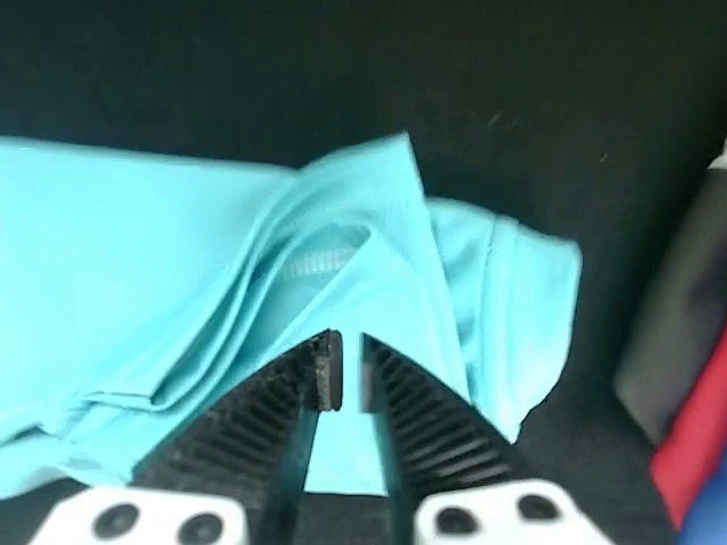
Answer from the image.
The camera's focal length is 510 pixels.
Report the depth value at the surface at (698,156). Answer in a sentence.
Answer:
Its depth is about 0.171 m.
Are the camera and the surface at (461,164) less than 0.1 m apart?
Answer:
No.
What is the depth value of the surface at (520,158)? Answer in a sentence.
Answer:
That's 0.171 m.
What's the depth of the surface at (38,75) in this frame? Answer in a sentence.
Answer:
Its depth is about 0.169 m.
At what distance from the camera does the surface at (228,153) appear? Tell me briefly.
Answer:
Looks like 0.172 m.
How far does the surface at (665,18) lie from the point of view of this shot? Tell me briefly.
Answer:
Approximately 0.162 m.
